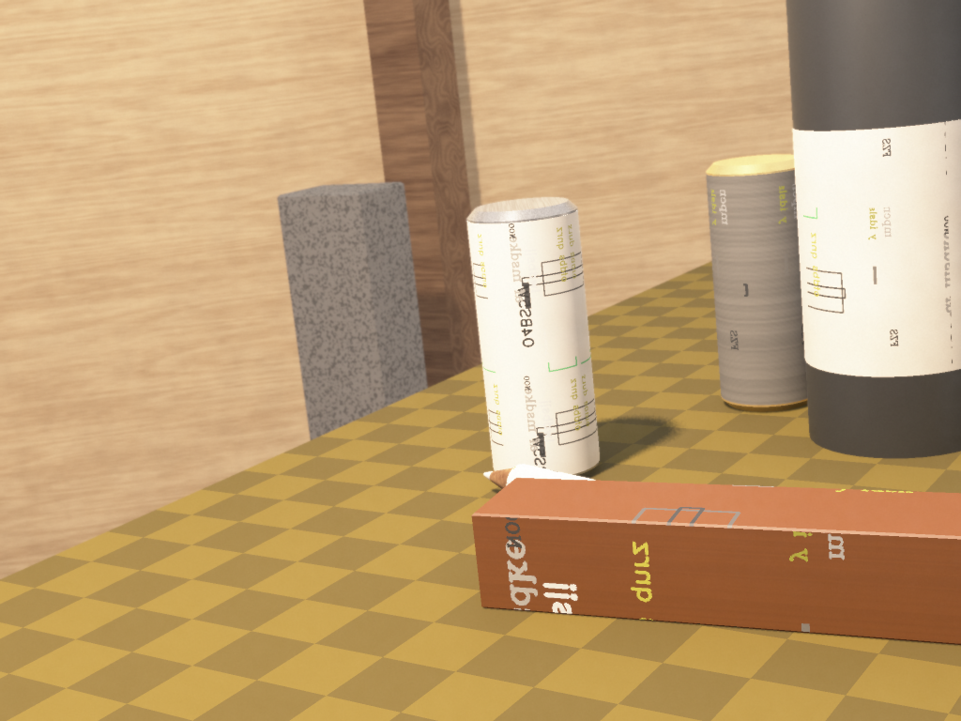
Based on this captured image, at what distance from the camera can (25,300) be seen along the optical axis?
311.8 cm

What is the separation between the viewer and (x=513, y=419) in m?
0.67

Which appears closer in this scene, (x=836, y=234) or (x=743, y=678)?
(x=743, y=678)

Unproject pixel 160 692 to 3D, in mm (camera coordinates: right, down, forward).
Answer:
(-114, 118, 502)

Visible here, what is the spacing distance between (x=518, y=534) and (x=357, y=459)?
0.24 m

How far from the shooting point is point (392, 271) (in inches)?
93.91

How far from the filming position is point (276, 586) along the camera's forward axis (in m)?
0.59

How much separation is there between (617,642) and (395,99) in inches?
97.60

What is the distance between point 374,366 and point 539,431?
5.632 feet

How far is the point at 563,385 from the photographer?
669mm

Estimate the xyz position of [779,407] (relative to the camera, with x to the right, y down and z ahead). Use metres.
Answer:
(0.161, 0.026, 0.762)

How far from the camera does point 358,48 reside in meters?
3.09

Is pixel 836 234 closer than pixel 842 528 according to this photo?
No

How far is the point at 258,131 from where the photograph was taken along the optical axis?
10.170ft

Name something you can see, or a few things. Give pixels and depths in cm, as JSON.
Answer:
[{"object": "can", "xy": [534, 334], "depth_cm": 66.1}]

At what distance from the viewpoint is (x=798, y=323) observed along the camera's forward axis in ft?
2.47

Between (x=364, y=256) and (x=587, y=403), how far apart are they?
167.8 cm

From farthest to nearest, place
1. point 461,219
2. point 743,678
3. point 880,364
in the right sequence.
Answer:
1. point 461,219
2. point 880,364
3. point 743,678
